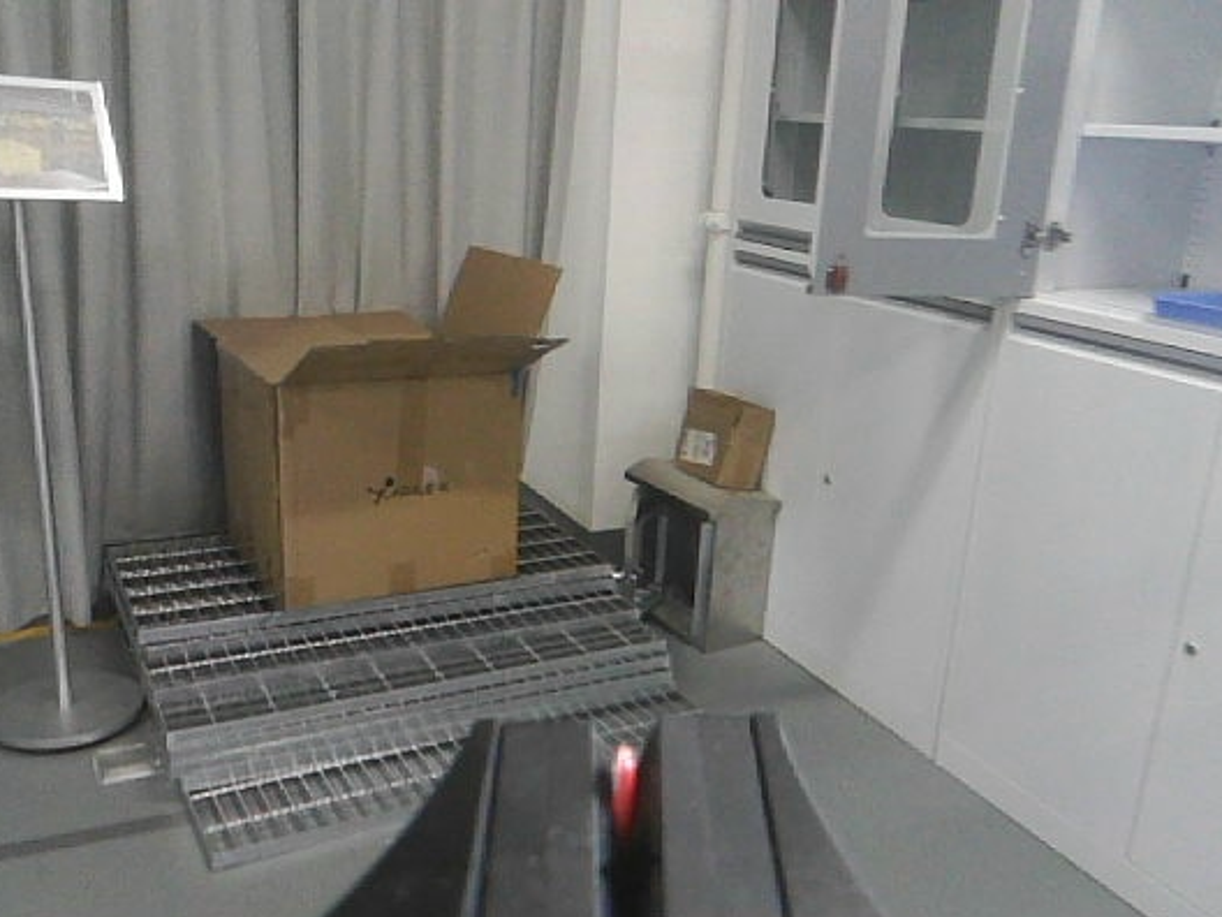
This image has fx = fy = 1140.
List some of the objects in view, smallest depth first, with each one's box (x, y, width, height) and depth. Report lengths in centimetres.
- metal grating step: [185, 688, 505, 180], 187.3 cm
- metal grating step: [167, 618, 497, 158], 200.2 cm
- metal grating step: [146, 570, 509, 173], 208.9 cm
- large cardboard box: [201, 248, 361, 359], 211.5 cm
- metal grating step: [106, 535, 167, 120], 228.4 cm
- metal grating step: [171, 641, 505, 144], 229.4 cm
- gray metal stool: [625, 458, 155, 193], 255.2 cm
- small cardboard box: [676, 389, 99, 102], 255.6 cm
- metal grating step: [518, 505, 86, 69], 256.6 cm

